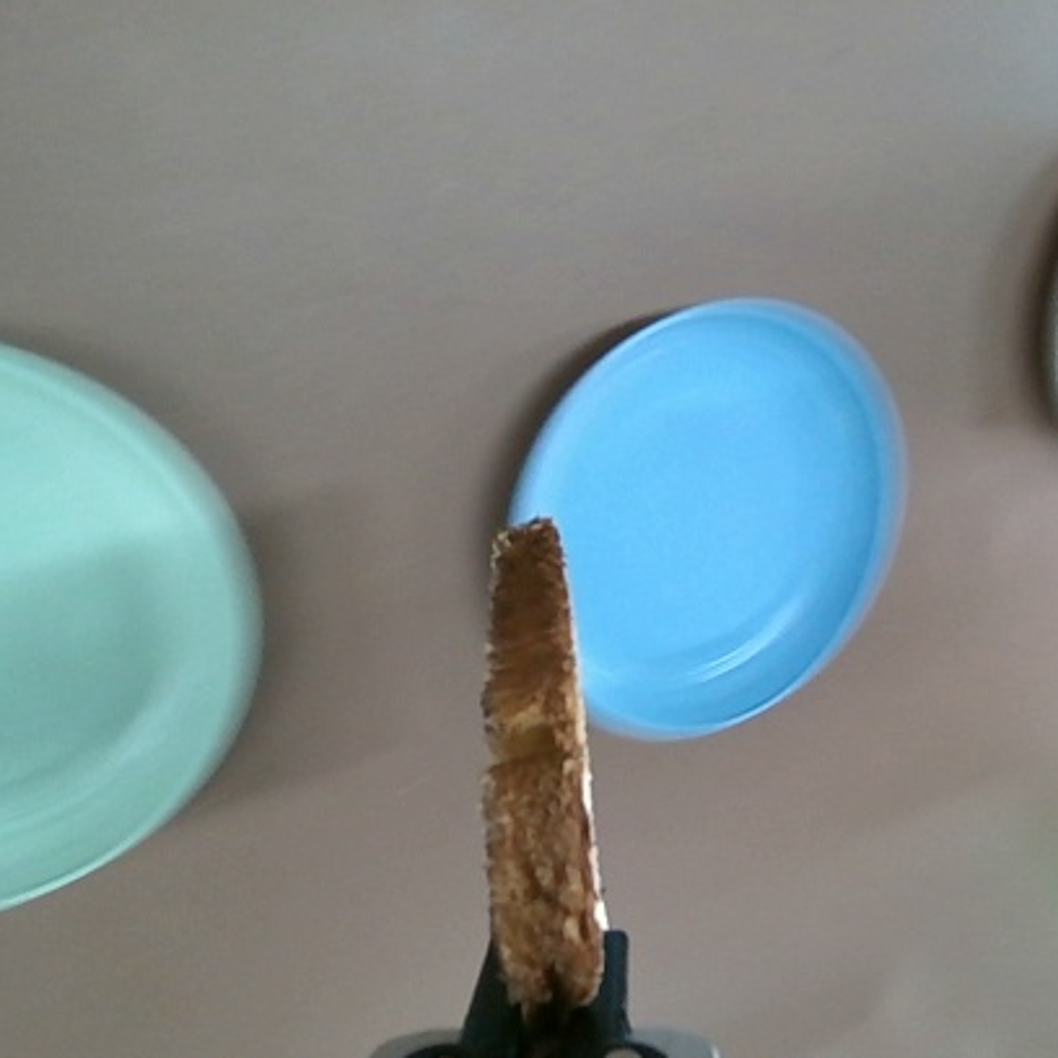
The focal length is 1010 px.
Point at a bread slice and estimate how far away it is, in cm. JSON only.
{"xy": [548, 916], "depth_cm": 12.8}
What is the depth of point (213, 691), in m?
0.38
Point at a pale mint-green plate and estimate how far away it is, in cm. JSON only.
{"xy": [24, 592], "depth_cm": 34.3}
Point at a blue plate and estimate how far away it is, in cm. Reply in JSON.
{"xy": [714, 475], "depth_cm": 46.7}
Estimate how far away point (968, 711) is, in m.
0.62
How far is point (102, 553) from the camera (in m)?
0.35
